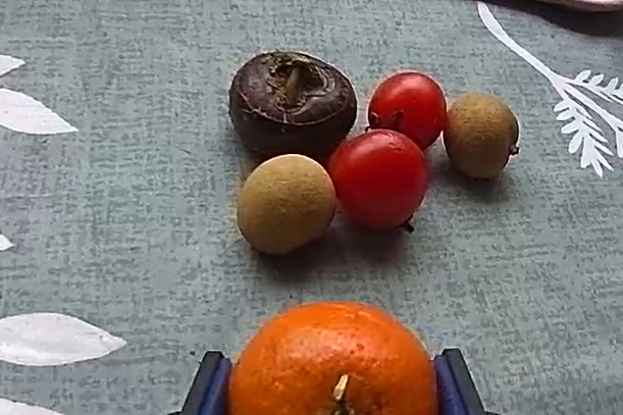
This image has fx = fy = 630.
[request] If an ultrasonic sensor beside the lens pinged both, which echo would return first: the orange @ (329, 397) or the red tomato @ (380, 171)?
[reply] The orange
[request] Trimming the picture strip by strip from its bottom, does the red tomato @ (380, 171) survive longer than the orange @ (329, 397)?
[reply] Yes
